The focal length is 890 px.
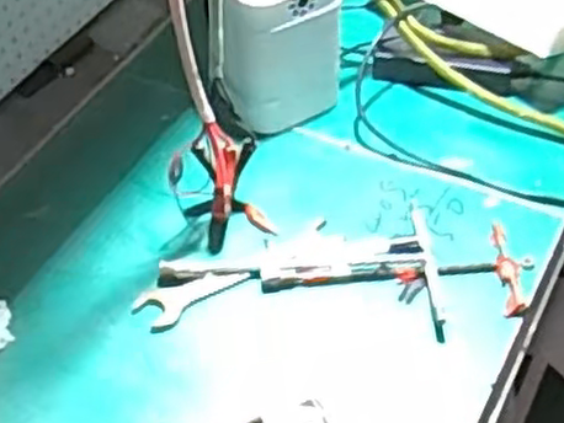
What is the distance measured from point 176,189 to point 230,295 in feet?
0.559

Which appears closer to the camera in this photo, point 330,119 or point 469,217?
point 469,217

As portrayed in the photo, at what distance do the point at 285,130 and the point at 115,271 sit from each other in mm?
278

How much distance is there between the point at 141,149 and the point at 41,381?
0.331 metres

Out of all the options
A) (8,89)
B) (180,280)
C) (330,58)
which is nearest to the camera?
(180,280)

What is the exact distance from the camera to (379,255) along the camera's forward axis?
3.062ft

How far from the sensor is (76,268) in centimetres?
95.3

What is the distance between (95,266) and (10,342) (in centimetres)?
12.6

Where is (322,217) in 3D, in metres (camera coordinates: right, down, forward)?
(0.044, 0.006, 0.985)

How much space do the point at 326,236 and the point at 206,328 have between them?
0.170m

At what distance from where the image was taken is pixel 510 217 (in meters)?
0.970

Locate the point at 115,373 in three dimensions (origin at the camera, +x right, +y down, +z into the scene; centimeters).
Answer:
(-16.3, 15.8, 86.4)

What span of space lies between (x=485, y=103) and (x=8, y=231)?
56.6cm

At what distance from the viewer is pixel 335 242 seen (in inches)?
37.45

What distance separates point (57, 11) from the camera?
1.225 metres

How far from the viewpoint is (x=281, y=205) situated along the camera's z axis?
997mm

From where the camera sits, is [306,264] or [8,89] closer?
[306,264]

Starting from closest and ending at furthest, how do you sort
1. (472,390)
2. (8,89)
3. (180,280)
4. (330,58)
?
(472,390)
(180,280)
(330,58)
(8,89)

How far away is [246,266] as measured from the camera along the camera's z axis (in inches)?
36.44

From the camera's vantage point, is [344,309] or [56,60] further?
[56,60]

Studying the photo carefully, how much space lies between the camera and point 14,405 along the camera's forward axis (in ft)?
2.753

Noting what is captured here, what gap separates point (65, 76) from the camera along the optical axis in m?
1.227

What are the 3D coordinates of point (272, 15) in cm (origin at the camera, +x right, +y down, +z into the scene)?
(-1.0, -21.1, 96.4)
